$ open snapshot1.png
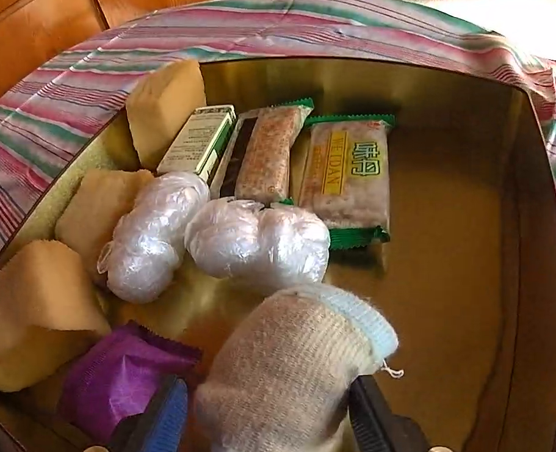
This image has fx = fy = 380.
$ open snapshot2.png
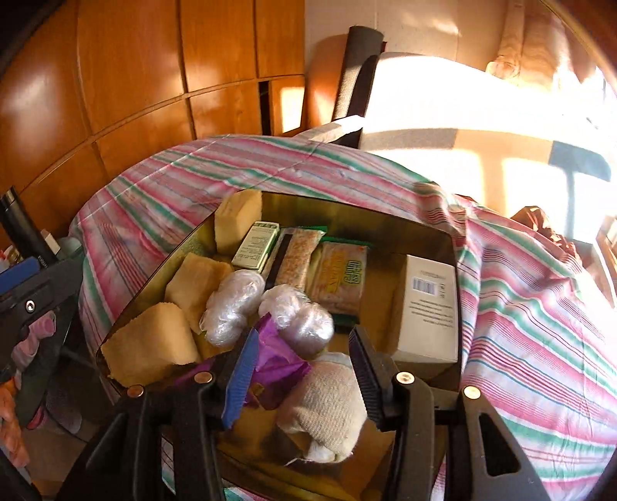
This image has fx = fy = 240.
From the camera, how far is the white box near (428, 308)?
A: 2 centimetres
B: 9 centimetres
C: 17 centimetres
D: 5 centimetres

C

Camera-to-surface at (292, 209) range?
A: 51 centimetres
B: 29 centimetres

B

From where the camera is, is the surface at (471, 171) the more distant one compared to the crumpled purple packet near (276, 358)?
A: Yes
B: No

A

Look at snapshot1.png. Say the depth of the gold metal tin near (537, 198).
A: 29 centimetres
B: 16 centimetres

B

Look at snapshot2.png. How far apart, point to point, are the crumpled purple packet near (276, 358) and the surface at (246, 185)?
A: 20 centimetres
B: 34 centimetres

B

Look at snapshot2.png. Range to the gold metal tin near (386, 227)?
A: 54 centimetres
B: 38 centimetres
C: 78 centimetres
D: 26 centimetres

D

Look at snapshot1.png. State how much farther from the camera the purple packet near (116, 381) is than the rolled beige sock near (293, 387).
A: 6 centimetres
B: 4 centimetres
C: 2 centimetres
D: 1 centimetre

B

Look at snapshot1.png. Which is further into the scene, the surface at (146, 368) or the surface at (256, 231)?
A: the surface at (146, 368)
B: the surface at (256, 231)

B

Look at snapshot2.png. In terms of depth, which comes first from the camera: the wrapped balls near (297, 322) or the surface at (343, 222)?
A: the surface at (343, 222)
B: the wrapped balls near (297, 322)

B

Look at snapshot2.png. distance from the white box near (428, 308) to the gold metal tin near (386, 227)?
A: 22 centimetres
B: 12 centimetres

B

